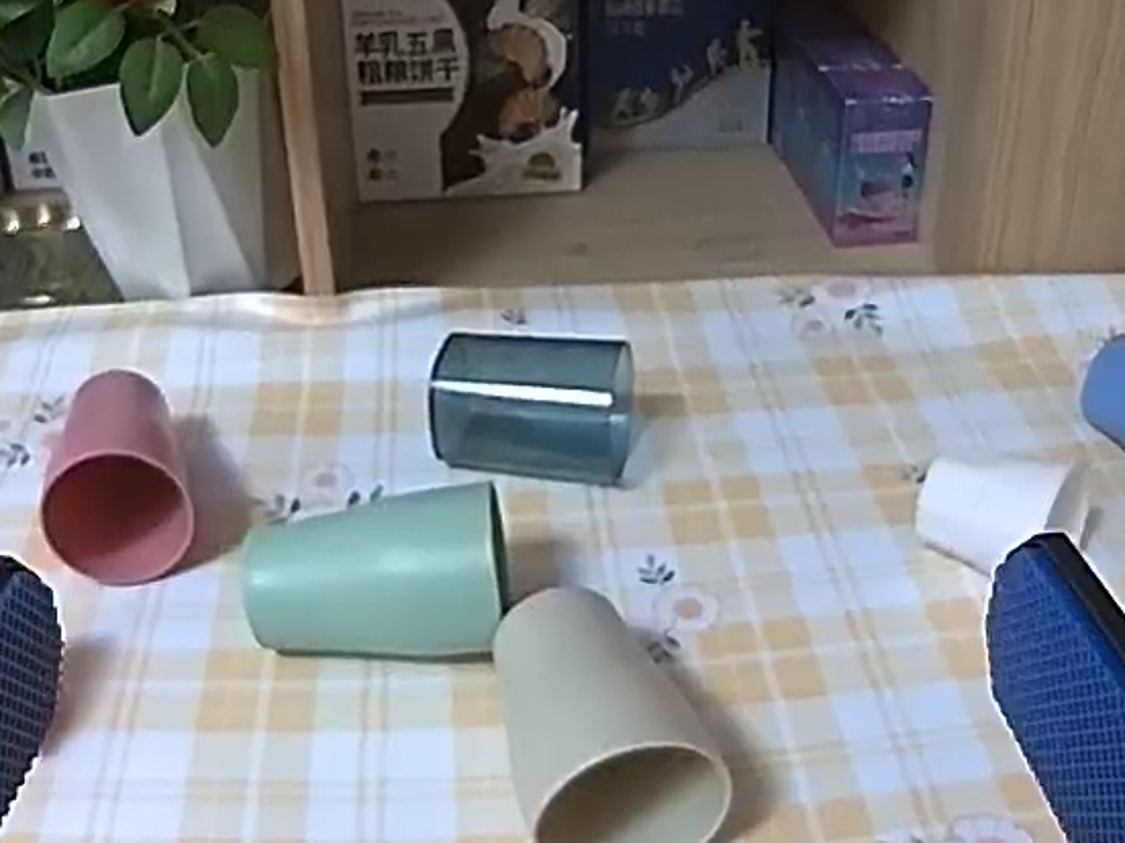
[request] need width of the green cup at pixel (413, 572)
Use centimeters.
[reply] Approximately 6.3 cm.
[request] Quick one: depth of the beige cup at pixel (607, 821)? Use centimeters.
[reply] Looks like 42.2 cm.
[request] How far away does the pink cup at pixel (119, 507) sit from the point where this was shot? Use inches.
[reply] I'd estimate 22.9 in.
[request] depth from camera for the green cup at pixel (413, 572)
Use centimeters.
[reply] It's roughly 48.4 cm from the lens.
